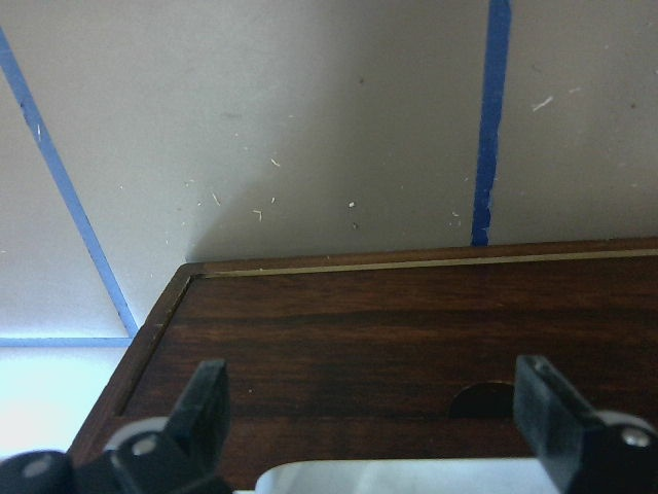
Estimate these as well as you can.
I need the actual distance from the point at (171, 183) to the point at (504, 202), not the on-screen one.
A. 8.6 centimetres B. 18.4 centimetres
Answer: B.
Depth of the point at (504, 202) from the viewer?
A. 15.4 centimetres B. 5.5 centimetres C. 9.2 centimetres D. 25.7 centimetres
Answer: D.
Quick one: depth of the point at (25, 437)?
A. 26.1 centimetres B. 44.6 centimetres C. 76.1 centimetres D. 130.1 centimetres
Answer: B.
